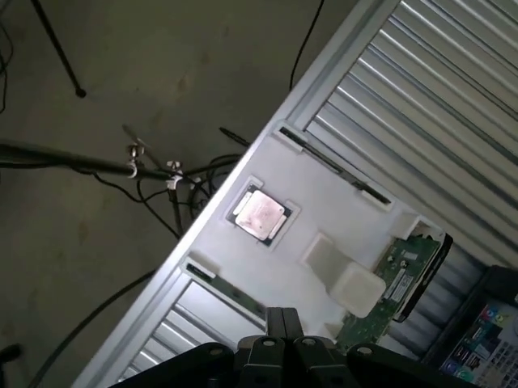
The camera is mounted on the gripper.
<question>When adding a border on one side to centre the green expansion card at x=407, y=260, which side is left without a border, right or left? Format: JSON</question>
<answer>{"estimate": "left"}</answer>
<question>Does nudging the square processor chip at x=257, y=213 toward the right edge of the picture mean closing in on the green expansion card at x=407, y=260 sideways? Format: JSON</question>
<answer>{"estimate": "yes"}</answer>
